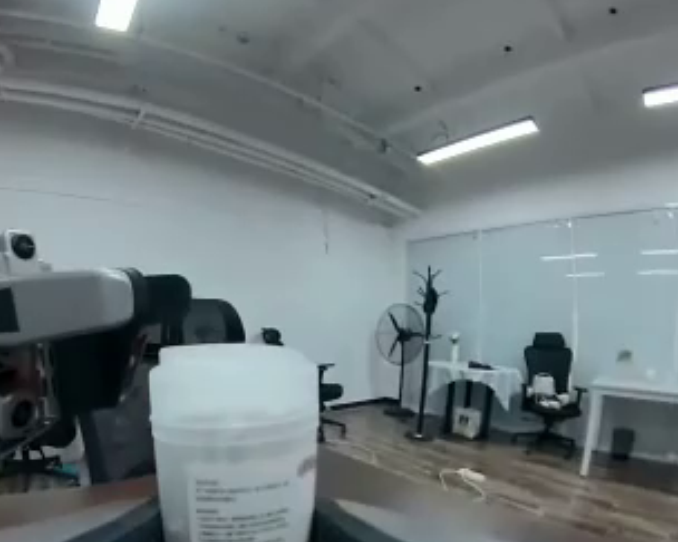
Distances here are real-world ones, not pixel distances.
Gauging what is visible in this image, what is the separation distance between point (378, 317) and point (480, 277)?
4.705 feet

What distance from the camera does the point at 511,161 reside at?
4.17 metres

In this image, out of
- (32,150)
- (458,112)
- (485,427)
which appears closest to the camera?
(32,150)

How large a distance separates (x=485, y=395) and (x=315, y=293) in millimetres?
2199

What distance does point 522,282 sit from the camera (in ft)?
12.77

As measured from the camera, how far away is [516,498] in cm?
199.5

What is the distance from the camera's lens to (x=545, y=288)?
370.1cm

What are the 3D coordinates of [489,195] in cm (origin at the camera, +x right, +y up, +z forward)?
(189.7, 96.8, 434.4)

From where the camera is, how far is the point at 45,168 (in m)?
2.10

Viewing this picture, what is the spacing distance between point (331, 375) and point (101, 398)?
410.3cm

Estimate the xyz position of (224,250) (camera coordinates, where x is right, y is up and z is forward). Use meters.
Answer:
(-1.122, 0.225, 3.236)

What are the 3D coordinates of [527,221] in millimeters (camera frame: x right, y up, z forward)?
(2199, 609, 3967)

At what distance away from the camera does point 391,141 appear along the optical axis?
3.58 metres

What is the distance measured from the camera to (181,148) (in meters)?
3.06

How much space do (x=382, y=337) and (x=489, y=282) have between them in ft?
5.08

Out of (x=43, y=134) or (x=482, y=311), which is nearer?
(x=43, y=134)

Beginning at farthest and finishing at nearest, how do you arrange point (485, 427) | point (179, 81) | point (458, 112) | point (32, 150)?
point (458, 112)
point (485, 427)
point (179, 81)
point (32, 150)

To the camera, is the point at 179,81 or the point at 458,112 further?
the point at 458,112

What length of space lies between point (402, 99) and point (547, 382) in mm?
3437

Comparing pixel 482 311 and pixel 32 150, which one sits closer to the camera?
pixel 32 150

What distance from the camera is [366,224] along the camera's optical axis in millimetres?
4881

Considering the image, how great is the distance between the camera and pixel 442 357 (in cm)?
437.4

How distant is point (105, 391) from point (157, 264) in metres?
2.96
